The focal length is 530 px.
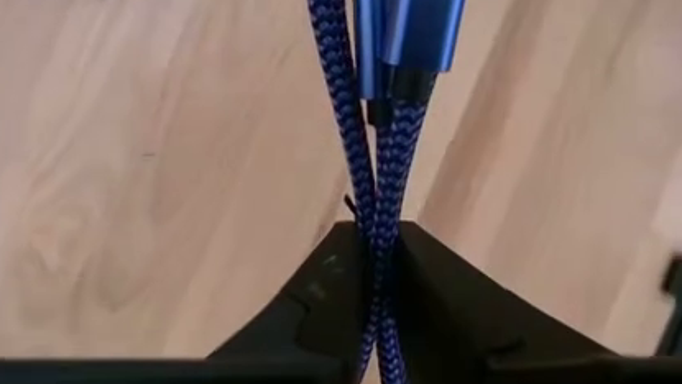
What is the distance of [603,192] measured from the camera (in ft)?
1.021

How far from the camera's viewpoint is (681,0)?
11.98 inches

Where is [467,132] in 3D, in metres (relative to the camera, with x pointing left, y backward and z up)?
(-0.066, -0.280, 0.032)

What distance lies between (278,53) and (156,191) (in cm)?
8.5

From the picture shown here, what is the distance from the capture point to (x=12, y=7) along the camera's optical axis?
21.1 centimetres

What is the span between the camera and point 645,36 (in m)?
0.301

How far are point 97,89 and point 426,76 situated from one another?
0.185 meters

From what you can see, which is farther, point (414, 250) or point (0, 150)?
point (0, 150)

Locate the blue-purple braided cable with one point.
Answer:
(345,84)

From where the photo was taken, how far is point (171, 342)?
25.5 cm

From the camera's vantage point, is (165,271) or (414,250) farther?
(165,271)

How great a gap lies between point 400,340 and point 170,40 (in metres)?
0.186

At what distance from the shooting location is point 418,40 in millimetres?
85

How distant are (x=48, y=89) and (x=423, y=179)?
18.1cm

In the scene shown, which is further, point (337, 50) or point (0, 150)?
point (0, 150)

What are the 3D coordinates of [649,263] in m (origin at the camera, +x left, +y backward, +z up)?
(-0.187, -0.330, -0.043)

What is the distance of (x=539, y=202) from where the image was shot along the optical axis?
0.300 meters

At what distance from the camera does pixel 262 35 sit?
242 mm
